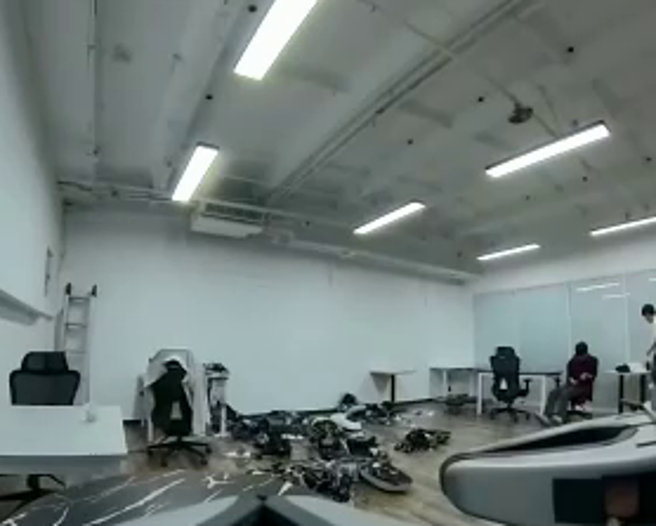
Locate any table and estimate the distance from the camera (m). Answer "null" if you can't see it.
(100,510), 0.58 meters
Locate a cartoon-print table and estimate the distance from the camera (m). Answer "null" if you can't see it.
null
